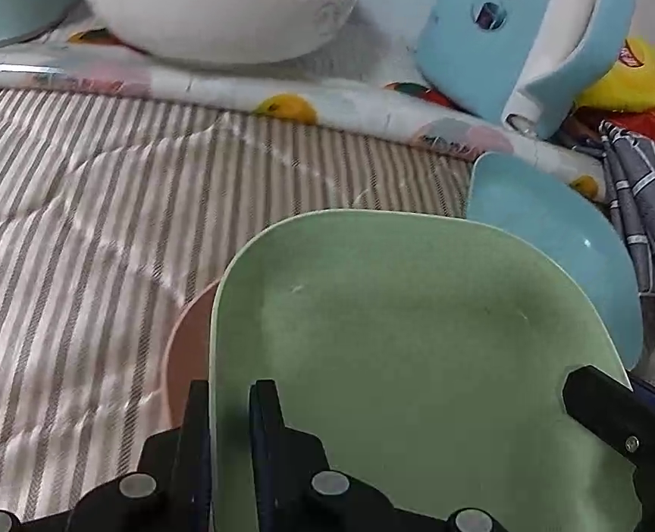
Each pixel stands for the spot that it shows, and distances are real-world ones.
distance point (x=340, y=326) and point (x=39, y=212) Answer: 15.3 centimetres
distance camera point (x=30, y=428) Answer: 13.9 centimetres
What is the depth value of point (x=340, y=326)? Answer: 15.9 centimetres
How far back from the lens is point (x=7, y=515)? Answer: 5.7 centimetres
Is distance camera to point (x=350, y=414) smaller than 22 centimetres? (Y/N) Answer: Y
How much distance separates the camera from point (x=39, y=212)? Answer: 19.2 centimetres
